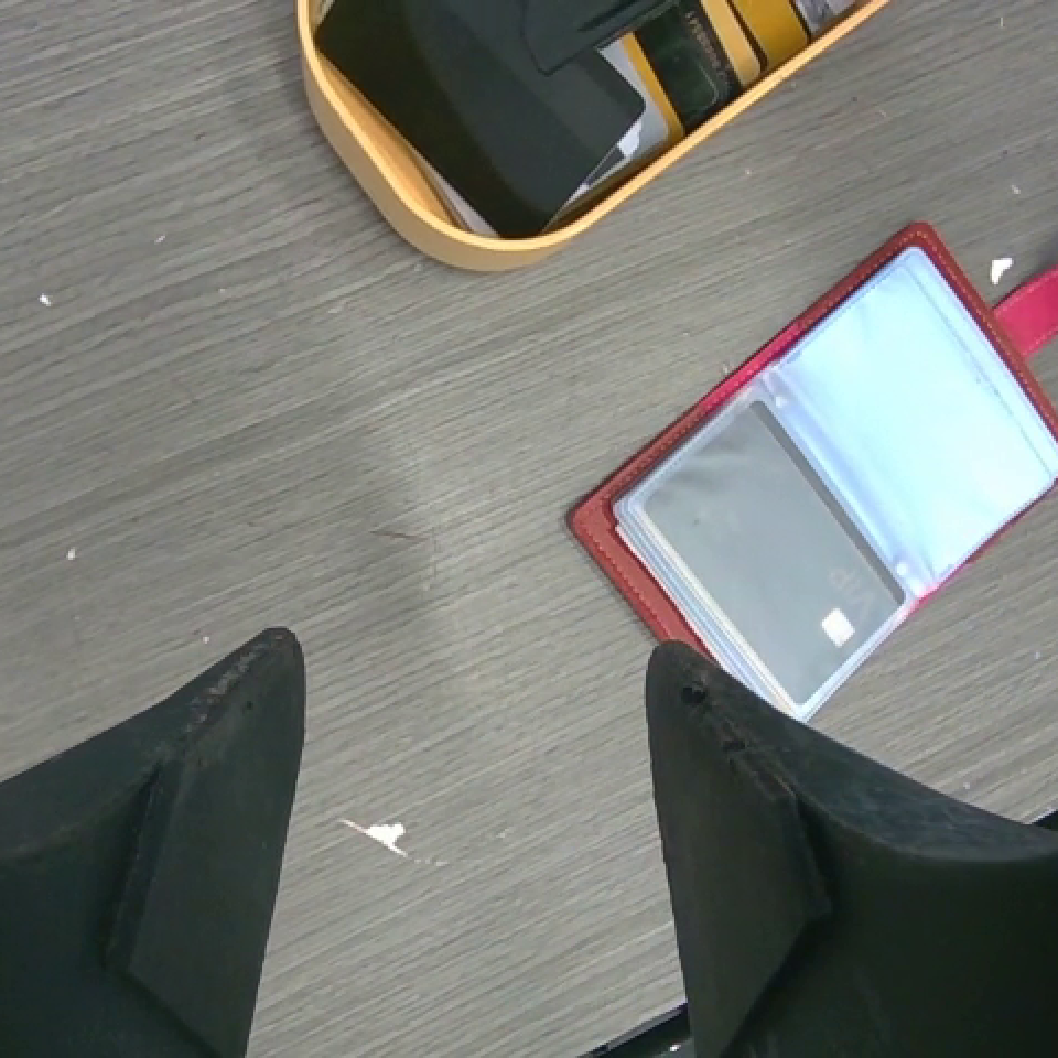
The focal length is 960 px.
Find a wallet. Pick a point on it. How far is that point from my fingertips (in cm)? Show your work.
Where the fingertips would meet: at (470, 649), depth ≈ 14.9 cm
Wallet: at (867, 452), depth ≈ 30.9 cm
Ahead = object depth - fingertip depth = 30.9 - 14.9 = 16.0 cm
Right of the fingertips ≈ 12.6 cm
Down from the fingertips ≈ -4.5 cm
Straight-line distance = √(ahead² + right² + down²) = √(16.0² + 12.6² + (-4.5)²) = 20.9 cm
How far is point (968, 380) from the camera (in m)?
0.313
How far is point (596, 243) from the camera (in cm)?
29.8
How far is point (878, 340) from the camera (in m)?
0.307
